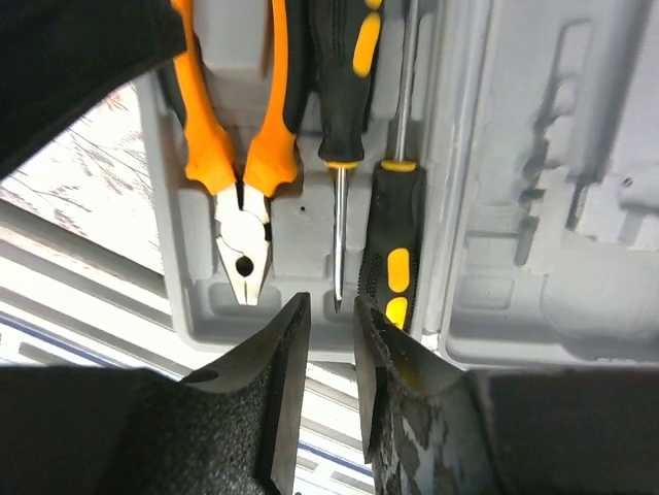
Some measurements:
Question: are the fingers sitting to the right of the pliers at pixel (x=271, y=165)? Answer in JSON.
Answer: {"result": true}

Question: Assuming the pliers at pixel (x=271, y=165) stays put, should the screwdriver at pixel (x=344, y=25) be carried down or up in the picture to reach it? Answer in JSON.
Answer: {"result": "down"}

